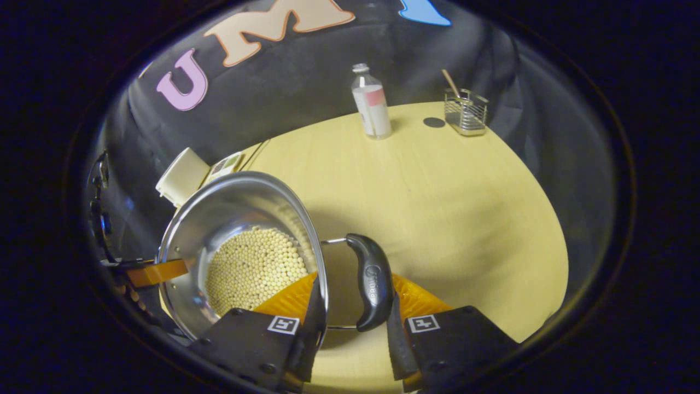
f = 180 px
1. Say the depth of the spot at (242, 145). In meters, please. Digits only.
0.523
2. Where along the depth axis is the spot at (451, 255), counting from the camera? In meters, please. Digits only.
0.188
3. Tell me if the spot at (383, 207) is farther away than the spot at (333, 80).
No
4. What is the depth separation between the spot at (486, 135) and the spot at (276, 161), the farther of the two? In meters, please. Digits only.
0.143
